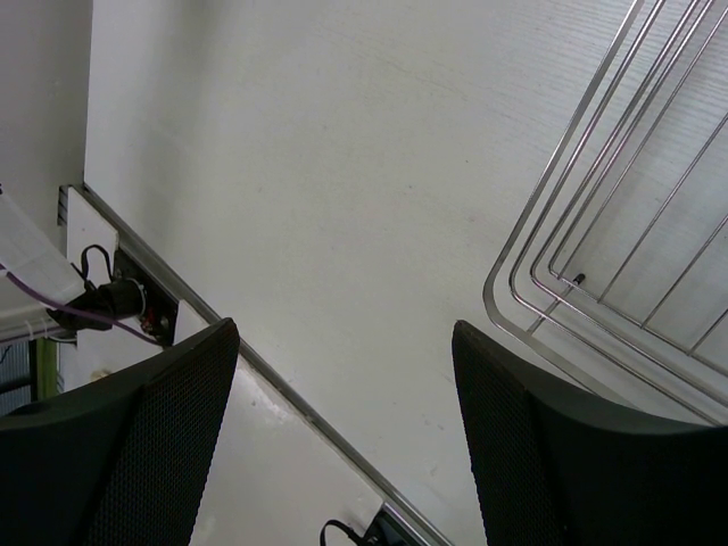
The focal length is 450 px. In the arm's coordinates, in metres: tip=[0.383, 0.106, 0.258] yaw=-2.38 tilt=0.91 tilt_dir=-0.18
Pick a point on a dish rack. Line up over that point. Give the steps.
Dish rack: pixel (607, 278)
Going straight down, the gripper lands at: (549, 252)
Error right in the image: about 0.041 m
Error up in the image: about -0.015 m
Image right, in the arm's axes = (cos(yaw), sin(yaw)) = (cos(-2.38), sin(-2.38)) = (-0.724, -0.690)
Image up, in the arm's axes = (-sin(yaw), cos(yaw)) = (0.690, -0.724)
Move = error right * image right + error up * image up = 0.041 * (-0.724, -0.690) + (-0.015) * (0.690, -0.724) = (-0.040, -0.017) m
Goal = tip + move = (0.383, 0.106) + (-0.040, -0.017) = (0.343, 0.089) m
Length of the move = sqrt((-0.040)^2 + (-0.017)^2) = 0.043 m
Lined up to begin with (within 0.02 m)? 0.043 >= 0.02, so no
